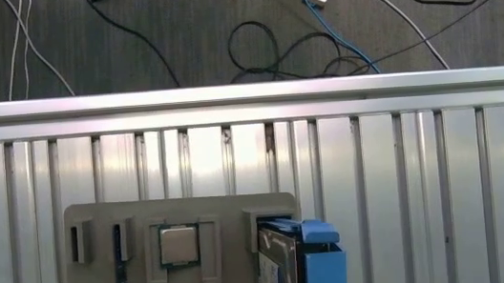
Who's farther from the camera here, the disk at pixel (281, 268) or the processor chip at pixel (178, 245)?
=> The processor chip is the more distant one.
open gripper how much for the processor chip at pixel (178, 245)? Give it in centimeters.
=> Something like 3.1 centimeters.
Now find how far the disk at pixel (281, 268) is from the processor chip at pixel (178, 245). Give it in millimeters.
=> About 126 millimeters apart.
